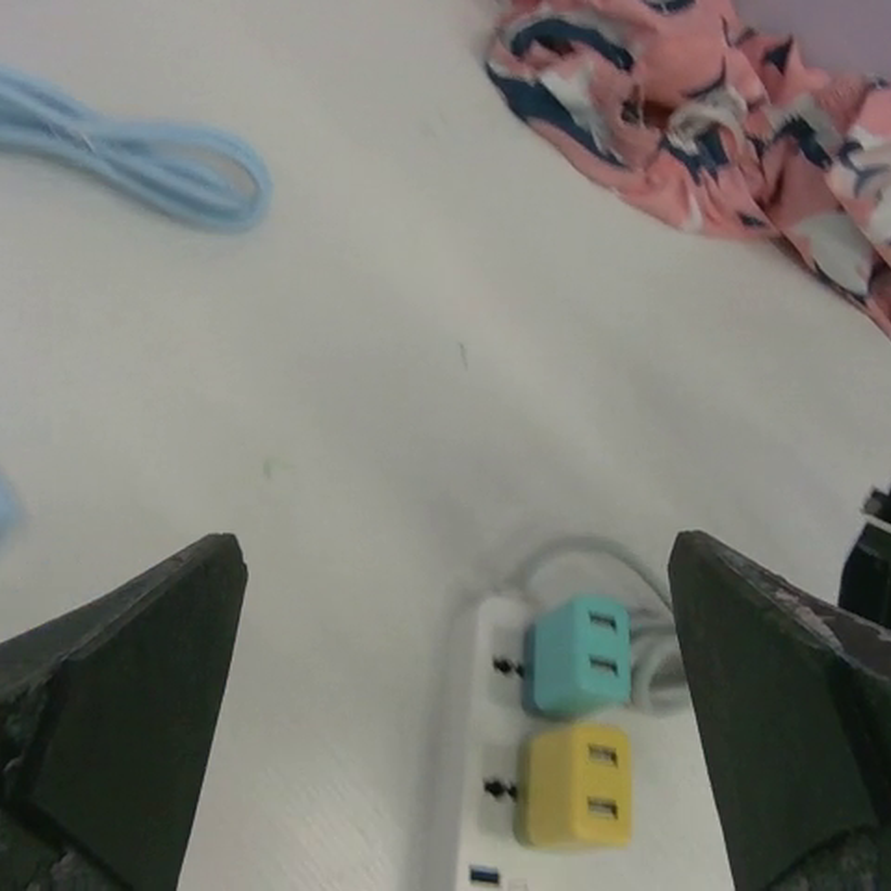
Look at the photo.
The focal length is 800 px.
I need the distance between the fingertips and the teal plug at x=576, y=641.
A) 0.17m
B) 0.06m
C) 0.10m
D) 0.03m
A
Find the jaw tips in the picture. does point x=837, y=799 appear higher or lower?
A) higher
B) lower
B
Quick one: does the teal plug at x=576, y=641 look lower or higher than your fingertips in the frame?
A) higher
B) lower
B
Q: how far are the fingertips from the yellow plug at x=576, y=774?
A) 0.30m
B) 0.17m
B
